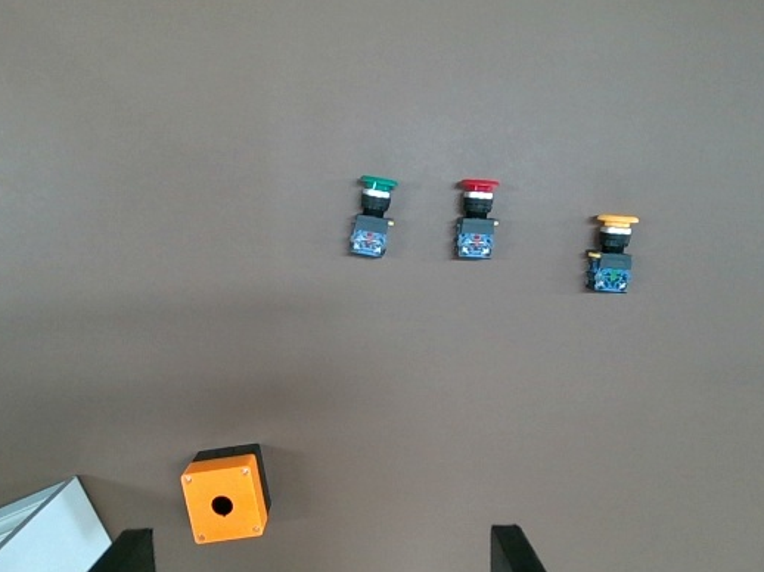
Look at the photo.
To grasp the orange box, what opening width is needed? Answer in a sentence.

The orange box is roughly 0.082 metres across.

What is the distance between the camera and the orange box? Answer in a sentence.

From the viewpoint of this photo, the orange box is 0.581 metres away.

